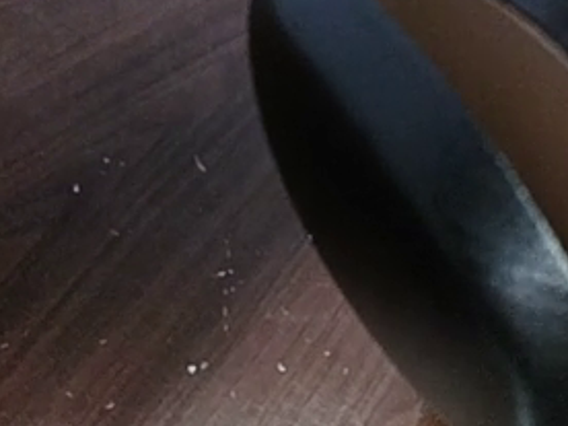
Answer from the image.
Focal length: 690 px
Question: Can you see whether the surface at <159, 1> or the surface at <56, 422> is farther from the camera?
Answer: surface at <159, 1>

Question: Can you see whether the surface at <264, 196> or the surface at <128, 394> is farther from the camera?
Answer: surface at <264, 196>

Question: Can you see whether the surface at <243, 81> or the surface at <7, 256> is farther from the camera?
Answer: surface at <243, 81>

